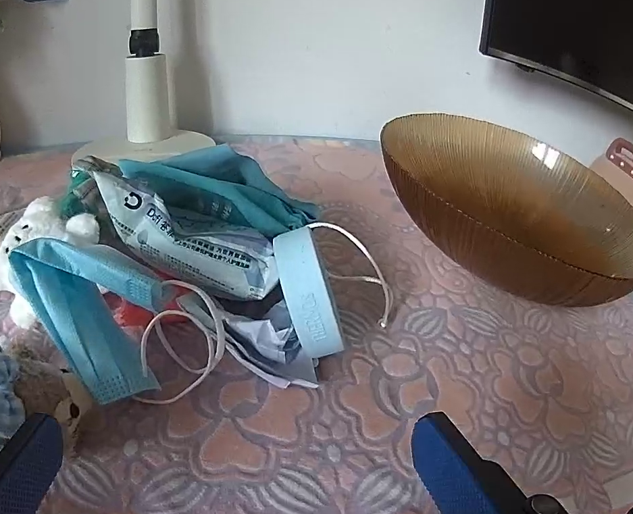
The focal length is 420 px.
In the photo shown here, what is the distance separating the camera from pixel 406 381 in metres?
0.23

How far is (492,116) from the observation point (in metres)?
0.54

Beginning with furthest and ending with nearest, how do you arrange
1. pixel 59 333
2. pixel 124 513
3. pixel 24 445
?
pixel 59 333, pixel 124 513, pixel 24 445

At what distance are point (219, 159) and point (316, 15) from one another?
0.32m

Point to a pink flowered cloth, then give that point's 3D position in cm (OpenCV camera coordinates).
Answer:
[297, 445], at (-0.7, 9.0, 18.6)

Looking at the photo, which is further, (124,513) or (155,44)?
(155,44)

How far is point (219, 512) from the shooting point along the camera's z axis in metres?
0.15

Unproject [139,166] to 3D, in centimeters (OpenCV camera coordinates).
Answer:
(-10.4, -5.6, 23.0)

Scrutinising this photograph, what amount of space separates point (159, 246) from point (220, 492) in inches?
4.86

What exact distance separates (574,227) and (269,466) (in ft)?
1.21

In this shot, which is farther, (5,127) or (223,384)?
(5,127)

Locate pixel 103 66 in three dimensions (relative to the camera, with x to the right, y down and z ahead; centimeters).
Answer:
(-25.2, -24.7, 43.2)

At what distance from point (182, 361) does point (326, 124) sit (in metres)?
0.40

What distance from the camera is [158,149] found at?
405 millimetres

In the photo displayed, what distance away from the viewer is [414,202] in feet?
0.92

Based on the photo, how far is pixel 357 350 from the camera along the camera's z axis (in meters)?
0.24

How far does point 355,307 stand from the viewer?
26.9 cm

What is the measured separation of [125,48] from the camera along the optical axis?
16.68 inches

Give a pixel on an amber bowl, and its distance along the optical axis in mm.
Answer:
(513,216), 406 mm
